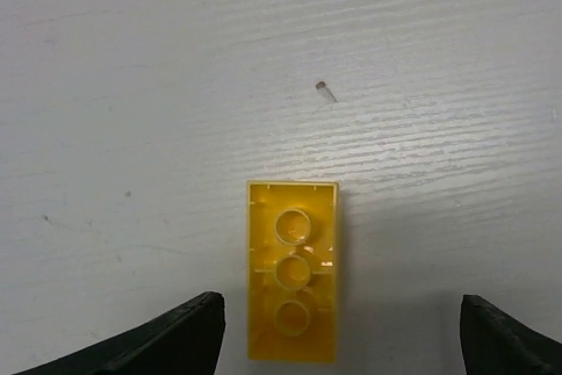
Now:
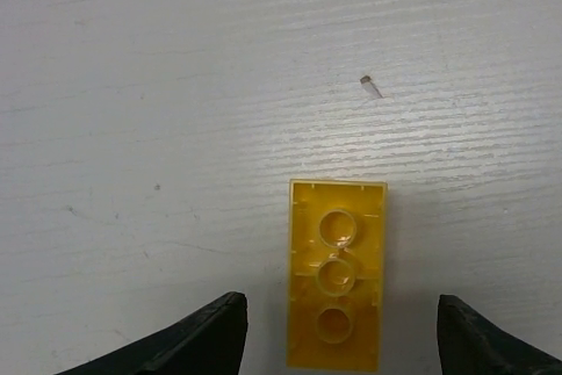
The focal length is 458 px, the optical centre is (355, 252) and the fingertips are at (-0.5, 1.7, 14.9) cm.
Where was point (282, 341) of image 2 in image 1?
[243, 335]
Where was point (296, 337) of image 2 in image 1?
[257, 330]
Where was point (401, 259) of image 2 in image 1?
[359, 254]
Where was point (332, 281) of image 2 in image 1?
[290, 277]
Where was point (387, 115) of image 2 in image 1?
[342, 118]
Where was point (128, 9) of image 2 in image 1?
[94, 27]
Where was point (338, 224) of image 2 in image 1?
[295, 223]
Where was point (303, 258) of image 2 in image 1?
[262, 255]
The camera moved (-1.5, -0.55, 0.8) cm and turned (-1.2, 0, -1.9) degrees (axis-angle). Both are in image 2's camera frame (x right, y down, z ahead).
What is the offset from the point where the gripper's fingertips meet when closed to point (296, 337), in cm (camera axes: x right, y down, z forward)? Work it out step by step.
In image 1: (257, 330)
Lens distortion: small
Without the rotation = (257, 330) rotated by (1.2, 0, 1.9) degrees = (255, 317)
Parallax in x = 255 - 296 = -41 px
Pixels from centre = 255 - 355 = -100 px
Depth = (focal length * move right - pixels from centre * move ahead) / parallax = (458 * (-1.5) - (-100) * 0.8) / (-41) = (-687 - (-80)) / (-41) = -607 / (-41) = 14.8 cm
Right of the camera = (x - centre x) * depth / focal length = (296 - 355) * 14.8 / 458 = -1.9 cm
Down from the camera = (y - centre y) * depth / focal length = (337 - 252) * 14.8 / 458 = 2.7 cm
From the fingertips = (right, down, depth) - fingertips = (-1.9, 2.7, 14.8) - (-0.5, 1.7, 14.9) = (-1.4, 1.0, -0.1) cm
If I closed now, would that point be between the fingertips? yes
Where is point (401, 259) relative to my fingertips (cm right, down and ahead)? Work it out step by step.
In image 1: (359, 254)
Lens distortion: small
Without the rotation = (359, 254) rotated by (1.2, 0, 1.9) degrees = (359, 245)
Parallax in x = 359 - 401 = -42 px
Pixels from centre = 359 - 355 = 4 px
Depth = (focal length * move right - pixels from centre * move ahead) / parallax = (458 * (-1.5) - 4 * 0.8) / (-42) = (-687 - 3.2) / (-42) = -690.2 / (-42) = 16.4 cm
Right of the camera = (x - centre x) * depth / focal length = (401 - 355) * 16.4 / 458 = 1.6 cm
Down from the camera = (y - centre y) * depth / focal length = (259 - 252) * 16.4 / 458 = 0.3 cm
From the fingertips = (right, down, depth) - fingertips = (1.6, 0.3, 16.4) - (-0.5, 1.7, 14.9) = (2.1, -1.4, 1.5) cm
If I closed now, would that point be between the fingertips? no
